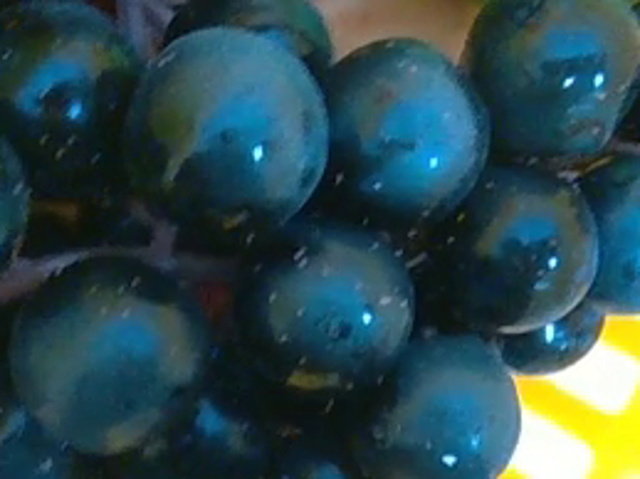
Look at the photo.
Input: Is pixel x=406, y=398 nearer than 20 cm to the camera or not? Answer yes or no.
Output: yes
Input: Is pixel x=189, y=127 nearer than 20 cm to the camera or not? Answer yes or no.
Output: yes
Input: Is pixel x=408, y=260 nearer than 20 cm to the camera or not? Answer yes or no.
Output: yes
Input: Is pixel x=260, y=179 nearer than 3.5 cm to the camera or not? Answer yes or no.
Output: no
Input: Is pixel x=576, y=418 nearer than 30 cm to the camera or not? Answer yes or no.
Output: yes
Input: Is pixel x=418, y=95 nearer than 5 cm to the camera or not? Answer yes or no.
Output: no
